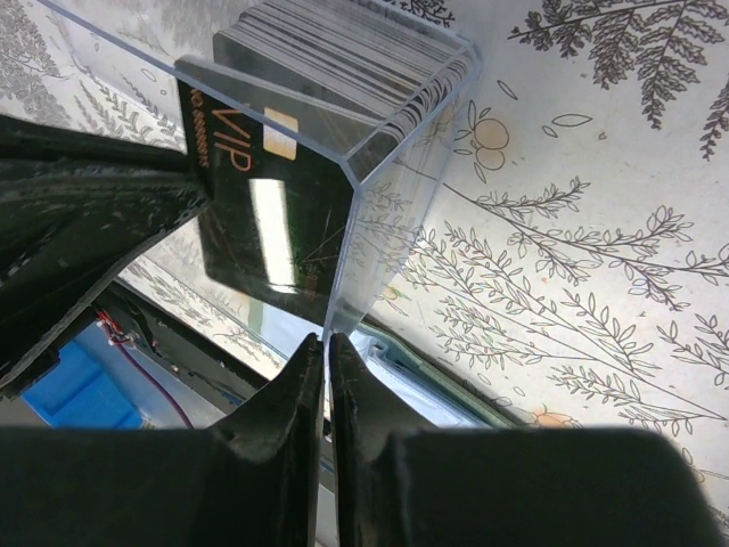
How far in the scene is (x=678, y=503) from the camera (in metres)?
0.032

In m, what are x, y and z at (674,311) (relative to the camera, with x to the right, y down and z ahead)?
(0.090, 0.011, 0.149)

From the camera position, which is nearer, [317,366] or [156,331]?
[317,366]

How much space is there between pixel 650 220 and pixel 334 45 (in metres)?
0.094

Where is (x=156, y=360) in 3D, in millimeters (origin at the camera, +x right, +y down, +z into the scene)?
(-233, 98, 535)

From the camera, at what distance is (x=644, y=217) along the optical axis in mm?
135

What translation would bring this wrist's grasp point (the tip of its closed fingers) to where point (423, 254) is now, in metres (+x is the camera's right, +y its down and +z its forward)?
(0.034, -0.027, 0.043)

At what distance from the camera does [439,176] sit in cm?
16.1

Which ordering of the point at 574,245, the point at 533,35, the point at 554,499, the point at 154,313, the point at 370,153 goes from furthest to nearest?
the point at 154,313 → the point at 574,245 → the point at 533,35 → the point at 370,153 → the point at 554,499

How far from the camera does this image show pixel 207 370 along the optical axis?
45.9 cm

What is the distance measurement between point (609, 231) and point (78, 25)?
236 mm

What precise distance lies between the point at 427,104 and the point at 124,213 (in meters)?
0.077

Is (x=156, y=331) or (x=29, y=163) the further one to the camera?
(x=156, y=331)

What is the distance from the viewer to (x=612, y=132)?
0.412 feet

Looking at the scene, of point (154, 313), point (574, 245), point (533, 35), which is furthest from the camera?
point (154, 313)

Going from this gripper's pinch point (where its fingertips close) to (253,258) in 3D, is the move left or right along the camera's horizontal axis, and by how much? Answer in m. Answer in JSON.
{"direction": "left", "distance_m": 0.022}

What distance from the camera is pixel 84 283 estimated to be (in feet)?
0.407

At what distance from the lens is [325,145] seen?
9.6cm

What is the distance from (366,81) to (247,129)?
29 mm

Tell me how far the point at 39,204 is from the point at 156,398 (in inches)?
26.63

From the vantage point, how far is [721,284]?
136 millimetres

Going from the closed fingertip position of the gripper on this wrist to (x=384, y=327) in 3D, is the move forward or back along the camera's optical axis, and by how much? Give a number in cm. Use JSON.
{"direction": "forward", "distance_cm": 9.2}

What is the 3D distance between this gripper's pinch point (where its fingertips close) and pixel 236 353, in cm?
25.7

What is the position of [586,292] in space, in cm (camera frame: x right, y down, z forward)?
(7.0, 0.6, 16.2)

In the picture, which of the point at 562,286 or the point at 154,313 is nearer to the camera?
the point at 562,286

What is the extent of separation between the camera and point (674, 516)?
32mm

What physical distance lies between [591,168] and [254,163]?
0.288 feet
